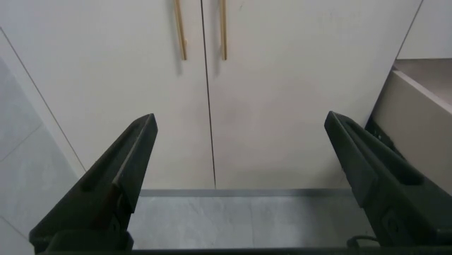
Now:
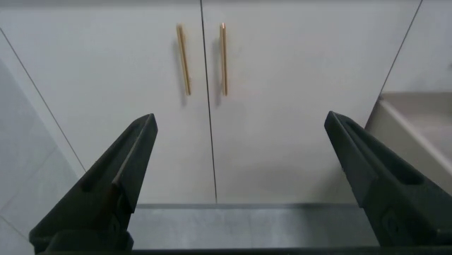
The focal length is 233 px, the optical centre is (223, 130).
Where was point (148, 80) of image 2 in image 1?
[140, 44]
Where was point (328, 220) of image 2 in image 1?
[334, 209]
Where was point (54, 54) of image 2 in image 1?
[34, 13]
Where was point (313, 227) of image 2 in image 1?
[318, 216]
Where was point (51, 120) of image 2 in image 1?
[36, 92]
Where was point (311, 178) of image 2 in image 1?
[317, 160]
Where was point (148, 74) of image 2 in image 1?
[140, 37]
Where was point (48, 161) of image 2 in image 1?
[32, 138]
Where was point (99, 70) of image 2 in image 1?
[86, 32]
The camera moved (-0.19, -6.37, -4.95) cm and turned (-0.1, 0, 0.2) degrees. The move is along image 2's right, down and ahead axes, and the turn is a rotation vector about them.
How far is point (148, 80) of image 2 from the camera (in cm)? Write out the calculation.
In image 1: (140, 44)
Lens distortion: small
Corrected for the turn = (140, 44) rotated by (0.1, 0, -0.2) degrees = (140, 44)
Disparity in y = 44 − 80 = -36 px
Pixels from centre = 44 − 130 = -86 px
Depth = (focal length × move down − pixels from centre × move ahead) ÷ disparity = (233 × (-6.37) − (-86) × (-4.95)) ÷ (-36) = (-1484.21 − 425.7) ÷ (-36) = -1909.91 ÷ (-36) = 53.1 cm
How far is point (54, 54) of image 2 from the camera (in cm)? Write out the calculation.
In image 1: (34, 13)
Lens distortion: small
Corrected for the turn = (34, 13) rotated by (0.1, 0, -0.2) degrees = (33, 13)
Disparity in y = 13 − 54 = -41 px
Pixels from centre = 13 − 130 = -117 px
Depth = (focal length × move down − pixels from centre × move ahead) ÷ disparity = (233 × (-6.37) − (-117) × (-4.95)) ÷ (-41) = (-1484.21 − 579.15) ÷ (-41) = -2063.36 ÷ (-41) = 50.3 cm
